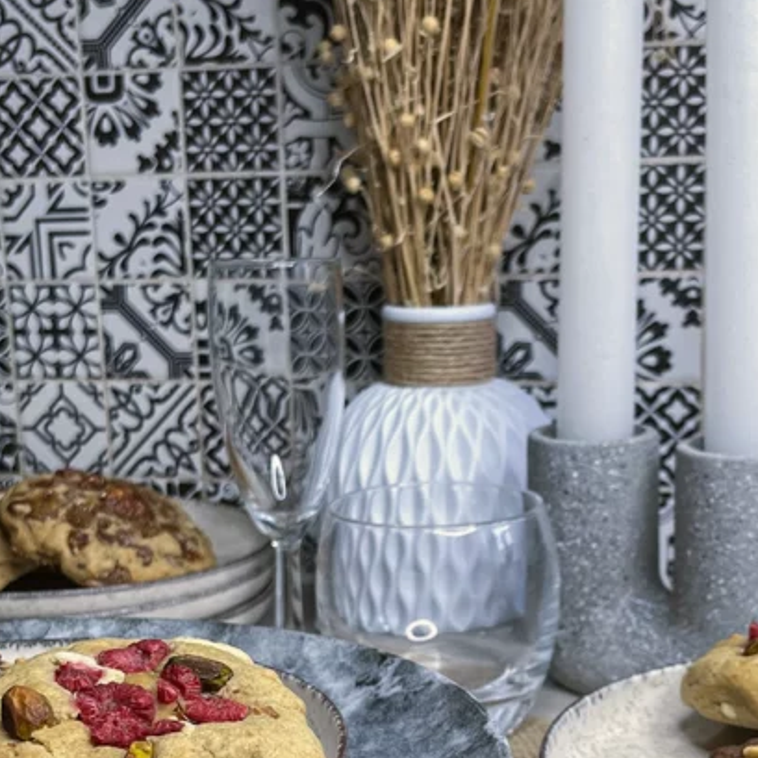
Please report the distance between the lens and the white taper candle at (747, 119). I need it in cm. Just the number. 58.0
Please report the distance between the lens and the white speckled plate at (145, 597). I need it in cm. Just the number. 60.6
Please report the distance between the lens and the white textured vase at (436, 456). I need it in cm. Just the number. 65.4
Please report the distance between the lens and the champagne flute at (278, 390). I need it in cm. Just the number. 61.9
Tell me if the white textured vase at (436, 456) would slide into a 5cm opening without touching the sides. No
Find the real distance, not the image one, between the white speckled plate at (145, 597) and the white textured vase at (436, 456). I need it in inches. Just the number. 4.4
